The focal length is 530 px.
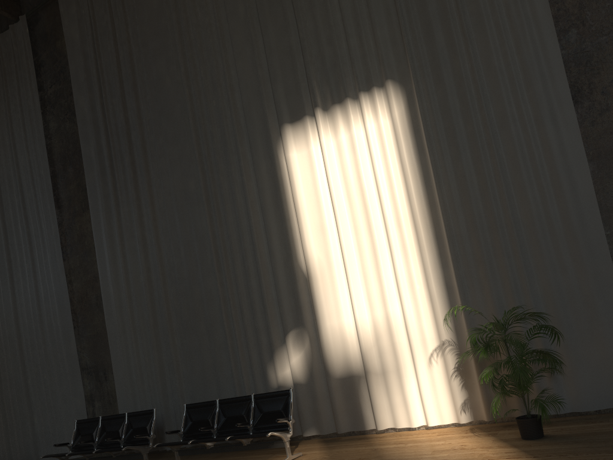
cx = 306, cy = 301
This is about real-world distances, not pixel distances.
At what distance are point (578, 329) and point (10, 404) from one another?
1040 centimetres

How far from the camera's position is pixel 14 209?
1054 centimetres

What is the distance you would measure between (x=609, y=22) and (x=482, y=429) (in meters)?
4.68

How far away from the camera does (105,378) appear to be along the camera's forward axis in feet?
31.4

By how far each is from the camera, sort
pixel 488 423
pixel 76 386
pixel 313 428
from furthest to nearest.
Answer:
1. pixel 76 386
2. pixel 313 428
3. pixel 488 423

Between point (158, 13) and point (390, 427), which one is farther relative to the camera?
point (158, 13)

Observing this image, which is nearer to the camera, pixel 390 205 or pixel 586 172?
pixel 586 172

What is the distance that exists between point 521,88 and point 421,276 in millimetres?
2402

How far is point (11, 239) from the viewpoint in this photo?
1061cm

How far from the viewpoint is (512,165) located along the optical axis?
601 centimetres

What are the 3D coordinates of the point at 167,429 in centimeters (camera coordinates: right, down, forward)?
(-227, 208, 857)

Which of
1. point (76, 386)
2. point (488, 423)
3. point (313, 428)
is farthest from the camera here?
point (76, 386)

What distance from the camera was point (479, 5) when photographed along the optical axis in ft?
20.2

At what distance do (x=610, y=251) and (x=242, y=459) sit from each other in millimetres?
5070

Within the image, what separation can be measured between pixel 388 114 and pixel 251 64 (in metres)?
2.37

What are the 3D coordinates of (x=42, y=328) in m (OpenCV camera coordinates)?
(-5.09, 0.53, 10.13)

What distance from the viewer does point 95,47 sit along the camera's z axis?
9.27 m

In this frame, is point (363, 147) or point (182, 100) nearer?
point (363, 147)

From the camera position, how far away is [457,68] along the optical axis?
6.30 metres

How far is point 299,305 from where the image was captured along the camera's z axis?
735 centimetres

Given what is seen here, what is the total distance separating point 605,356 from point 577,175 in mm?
1965

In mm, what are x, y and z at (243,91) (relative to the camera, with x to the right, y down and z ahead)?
(-932, -3097, 7768)

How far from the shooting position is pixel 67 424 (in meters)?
9.85
